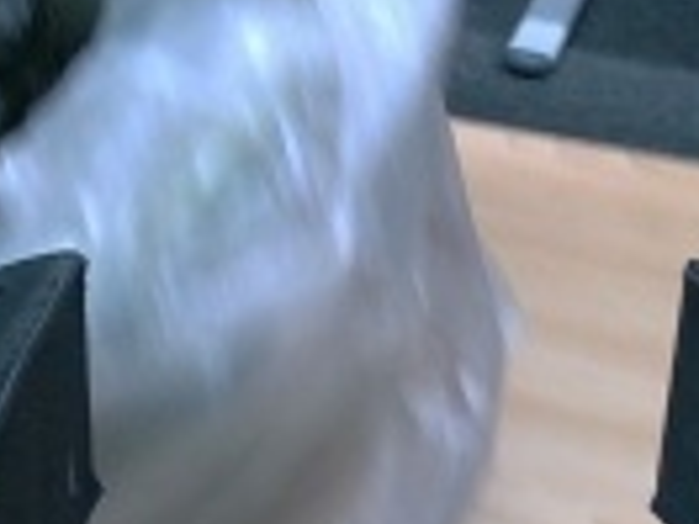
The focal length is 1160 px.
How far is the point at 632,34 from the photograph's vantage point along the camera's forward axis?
165.6 centimetres

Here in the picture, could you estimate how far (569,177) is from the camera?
0.44 meters

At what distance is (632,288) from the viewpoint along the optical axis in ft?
1.30

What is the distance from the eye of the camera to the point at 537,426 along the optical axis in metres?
0.35

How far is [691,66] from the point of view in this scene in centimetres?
159.6

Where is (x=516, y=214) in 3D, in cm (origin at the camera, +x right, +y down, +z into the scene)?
(6.0, -1.7, 42.6)

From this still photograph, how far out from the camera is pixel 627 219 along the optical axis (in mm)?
421

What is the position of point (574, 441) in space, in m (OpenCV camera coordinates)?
(0.067, 0.054, 0.349)

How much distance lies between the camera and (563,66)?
1600 millimetres

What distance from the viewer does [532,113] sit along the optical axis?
4.986 ft

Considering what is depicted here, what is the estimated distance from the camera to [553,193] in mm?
433
